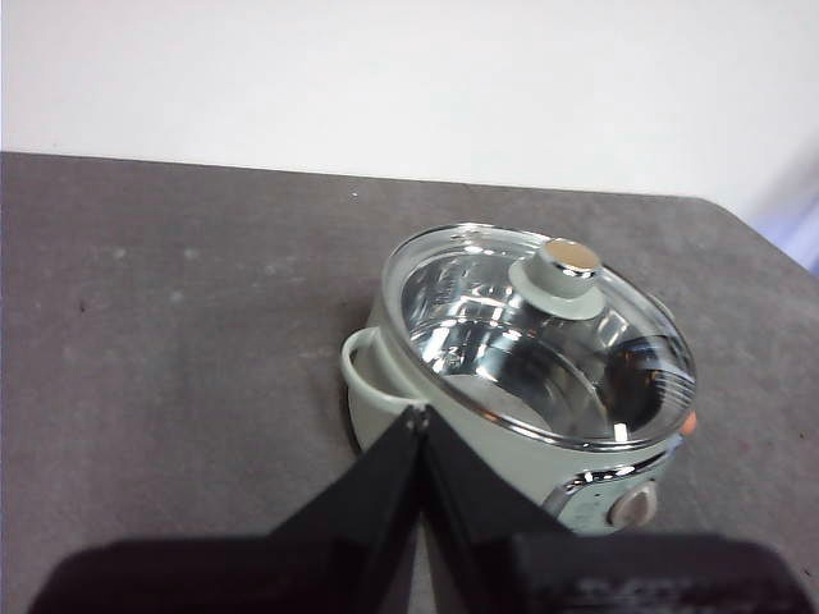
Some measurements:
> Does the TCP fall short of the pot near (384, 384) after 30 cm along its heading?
No.
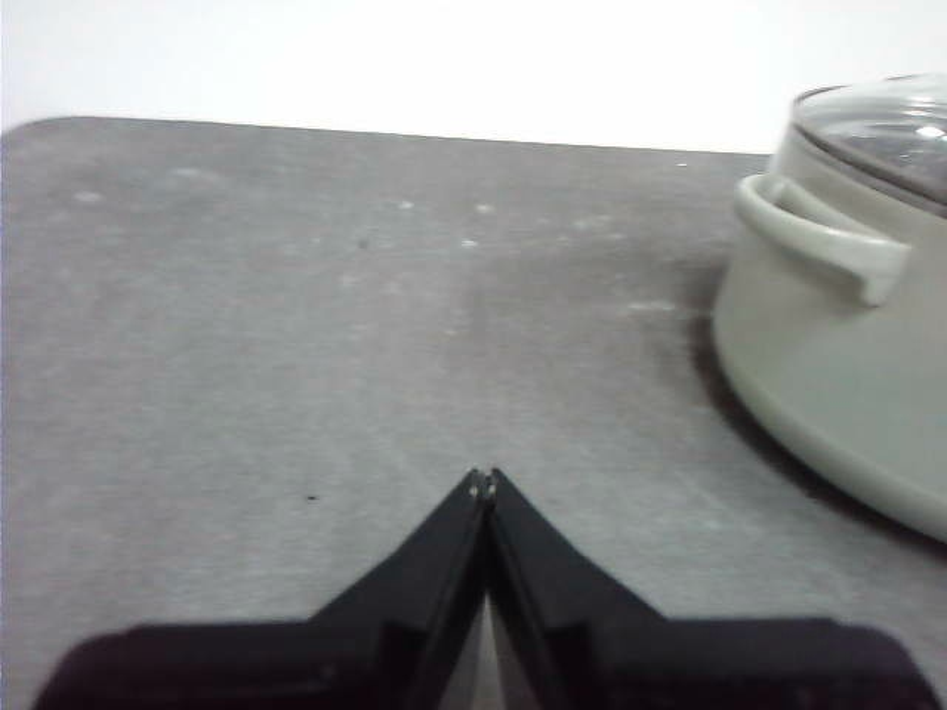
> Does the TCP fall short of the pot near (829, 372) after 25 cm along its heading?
No.
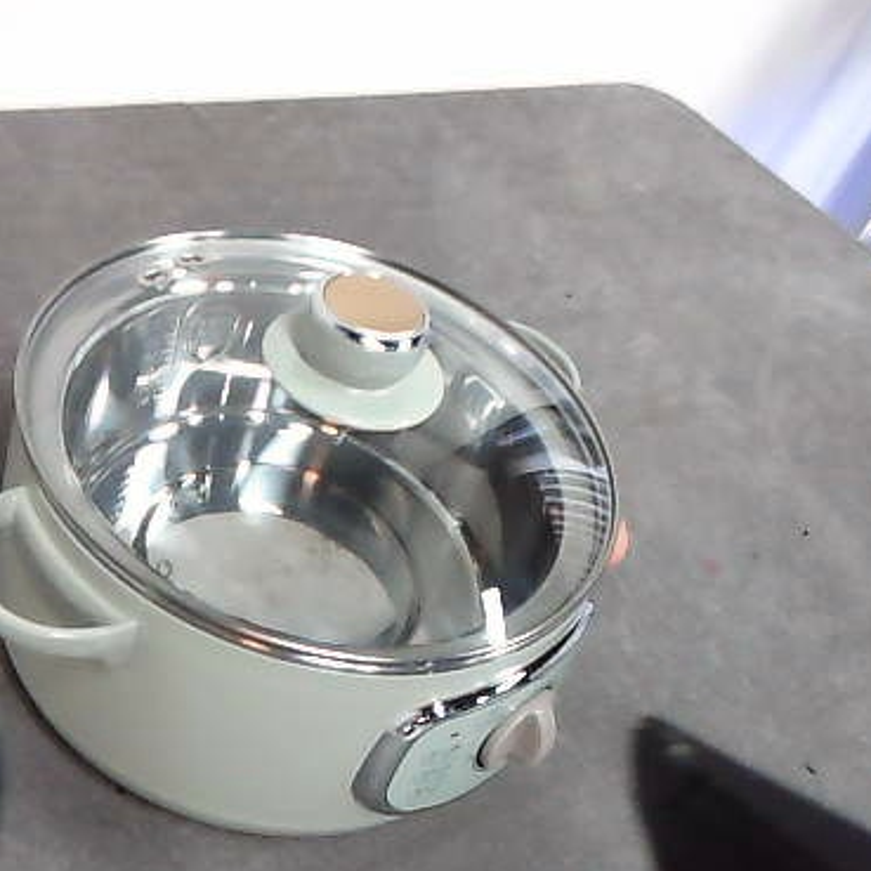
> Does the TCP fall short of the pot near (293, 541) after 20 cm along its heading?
Yes.
